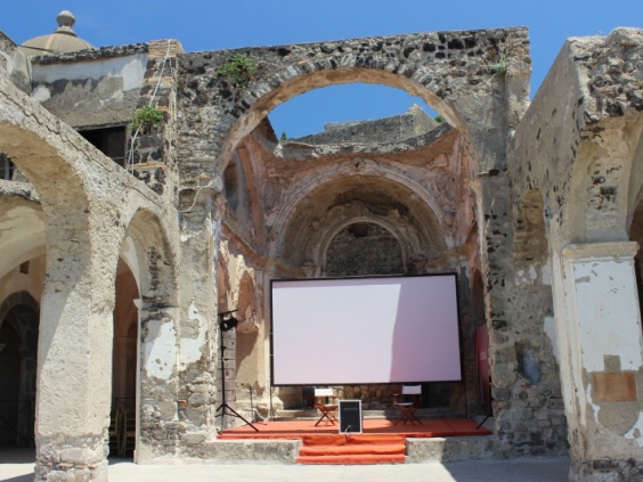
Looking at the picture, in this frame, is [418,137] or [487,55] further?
[418,137]

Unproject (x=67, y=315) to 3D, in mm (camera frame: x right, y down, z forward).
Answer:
(-2770, 809, 7738)

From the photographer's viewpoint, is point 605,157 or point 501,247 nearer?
point 605,157

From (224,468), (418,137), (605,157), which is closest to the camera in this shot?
(605,157)

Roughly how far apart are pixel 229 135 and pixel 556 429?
6.68 meters

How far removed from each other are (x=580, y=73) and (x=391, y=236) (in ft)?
37.8

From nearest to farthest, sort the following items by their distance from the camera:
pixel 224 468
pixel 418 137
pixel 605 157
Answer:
pixel 605 157 → pixel 224 468 → pixel 418 137

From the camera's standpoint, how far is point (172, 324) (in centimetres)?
1067

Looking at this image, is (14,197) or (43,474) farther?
(14,197)

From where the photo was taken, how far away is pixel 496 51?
11135 millimetres

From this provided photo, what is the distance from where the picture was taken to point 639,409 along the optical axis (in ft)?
23.0

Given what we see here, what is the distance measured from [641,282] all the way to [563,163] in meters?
7.16

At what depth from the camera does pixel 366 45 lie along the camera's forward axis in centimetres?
1130

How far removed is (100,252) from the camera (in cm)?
806

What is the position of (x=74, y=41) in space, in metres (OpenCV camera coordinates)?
(-5.55, -4.49, 15.95)

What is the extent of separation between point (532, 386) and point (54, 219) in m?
6.79

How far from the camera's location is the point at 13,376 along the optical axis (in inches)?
570

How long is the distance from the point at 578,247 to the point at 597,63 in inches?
74.8

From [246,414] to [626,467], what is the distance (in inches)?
342

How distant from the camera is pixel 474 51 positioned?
11171 millimetres

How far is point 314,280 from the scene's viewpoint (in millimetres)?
12573

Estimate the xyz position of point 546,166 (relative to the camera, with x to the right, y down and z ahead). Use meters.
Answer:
(2.70, -0.89, 8.42)

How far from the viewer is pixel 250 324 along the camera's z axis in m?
15.1
